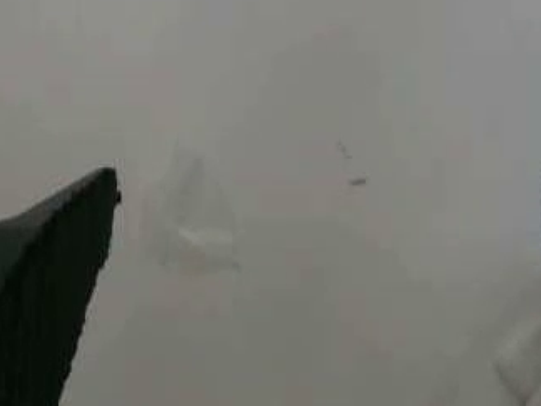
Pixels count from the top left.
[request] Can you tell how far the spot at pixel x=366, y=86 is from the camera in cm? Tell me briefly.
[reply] 38.6 cm.
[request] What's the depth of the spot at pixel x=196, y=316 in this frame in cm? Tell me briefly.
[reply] Approximately 41.9 cm.
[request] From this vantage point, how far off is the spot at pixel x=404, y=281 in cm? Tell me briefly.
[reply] About 41.2 cm.
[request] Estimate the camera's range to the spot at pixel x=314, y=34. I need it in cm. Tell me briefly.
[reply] 37.9 cm from the camera.
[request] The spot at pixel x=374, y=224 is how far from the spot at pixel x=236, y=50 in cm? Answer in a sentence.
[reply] It's about 14.0 cm.
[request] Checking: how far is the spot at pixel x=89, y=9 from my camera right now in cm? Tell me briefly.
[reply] Looks like 37.6 cm.
